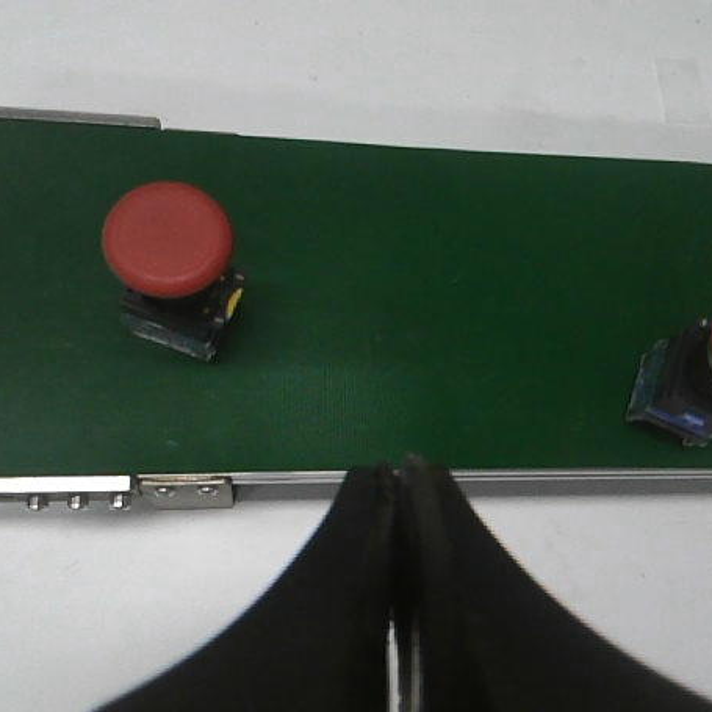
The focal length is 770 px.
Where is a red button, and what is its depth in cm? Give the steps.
Pixel: (166, 233)
Opposite edges: (102, 239), (232, 239)
Size in the image = 232 - 102 = 130 px
Actual size: about 4.0 cm
Depth = focal length * actual size / size in the image = 770 * 4.0 / 130 = 23.7 cm
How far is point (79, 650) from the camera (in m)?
0.321
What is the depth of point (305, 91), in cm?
42.8
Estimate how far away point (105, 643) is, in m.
0.323
